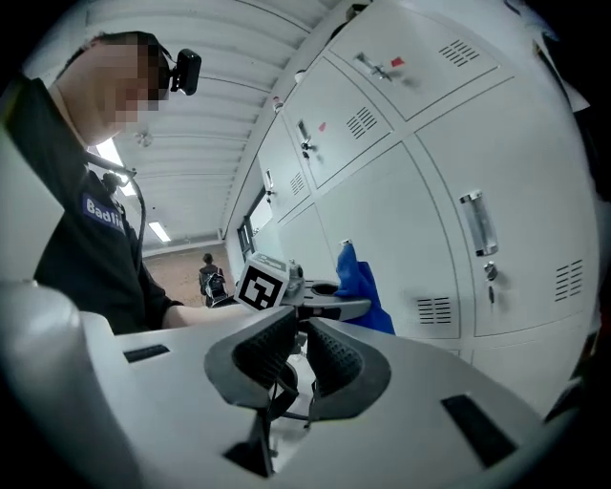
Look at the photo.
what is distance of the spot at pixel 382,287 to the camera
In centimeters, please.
31.6 cm from the camera.

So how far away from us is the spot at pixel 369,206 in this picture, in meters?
Somewhere near 0.314 m.

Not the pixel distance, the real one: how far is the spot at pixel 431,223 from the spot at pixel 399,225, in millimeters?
Best guess: 63 mm.

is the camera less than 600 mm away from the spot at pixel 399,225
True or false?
true

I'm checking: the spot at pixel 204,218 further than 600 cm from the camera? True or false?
false

